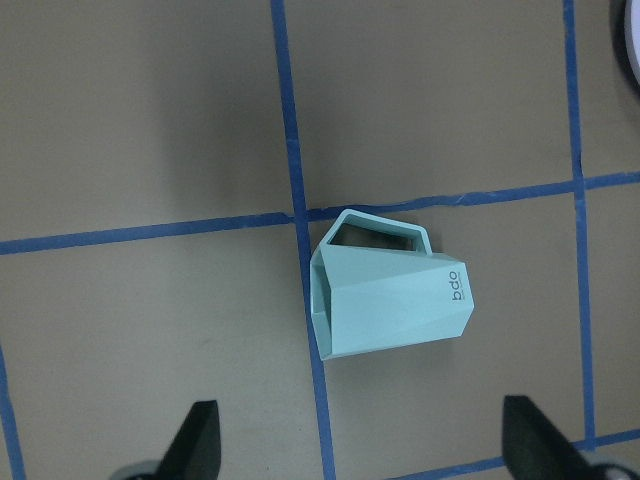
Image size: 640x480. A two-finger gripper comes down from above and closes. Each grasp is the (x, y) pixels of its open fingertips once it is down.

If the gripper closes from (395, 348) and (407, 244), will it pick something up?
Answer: Yes

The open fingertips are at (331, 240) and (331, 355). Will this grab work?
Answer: No

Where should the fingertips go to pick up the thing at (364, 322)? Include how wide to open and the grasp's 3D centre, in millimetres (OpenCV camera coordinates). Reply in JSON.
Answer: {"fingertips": [[398, 350], [400, 239]], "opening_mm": 83, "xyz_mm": [56, 40, 340]}

